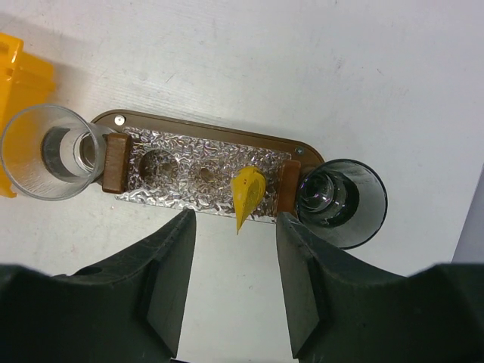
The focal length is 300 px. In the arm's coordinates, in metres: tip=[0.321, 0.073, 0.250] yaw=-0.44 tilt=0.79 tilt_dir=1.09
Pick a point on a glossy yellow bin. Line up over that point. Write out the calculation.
Glossy yellow bin: at (27, 85)
Going straight down, the gripper lands at: (232, 196)
Gap right in the image ≈ -0.224 m
Gap up in the image ≈ 0.109 m
Image right, in the arm's axes = (cos(yaw), sin(yaw)) = (cos(-0.44), sin(-0.44)) = (0.905, -0.426)
Image up, in the arm's axes = (-sin(yaw), cos(yaw)) = (0.426, 0.905)
Move = gap right · image right + gap up · image up = -0.224 · (0.905, -0.426) + 0.109 · (0.426, 0.905) = (-0.156, 0.194) m
Goal = tip + move = (0.321, 0.073) + (-0.156, 0.194) = (0.165, 0.267) m
Distance to move = √((-0.156)² + 0.194²) = 0.249 m
Lined up already (within 0.02 m)? 0.249 ≥ 0.02, so no
